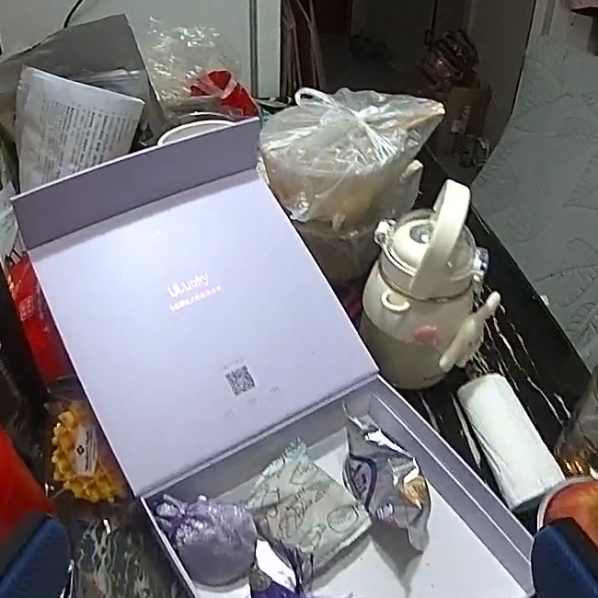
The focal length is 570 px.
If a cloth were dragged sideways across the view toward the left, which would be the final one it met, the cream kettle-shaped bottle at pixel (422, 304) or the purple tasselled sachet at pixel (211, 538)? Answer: The purple tasselled sachet.
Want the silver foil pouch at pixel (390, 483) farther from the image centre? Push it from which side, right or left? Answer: Left.
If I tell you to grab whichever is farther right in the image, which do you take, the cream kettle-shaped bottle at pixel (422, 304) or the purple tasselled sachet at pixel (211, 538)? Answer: The cream kettle-shaped bottle.
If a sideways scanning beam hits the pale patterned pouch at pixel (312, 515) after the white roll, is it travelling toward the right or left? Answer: Left.
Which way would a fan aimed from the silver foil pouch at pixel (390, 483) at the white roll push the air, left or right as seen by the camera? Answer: Right.
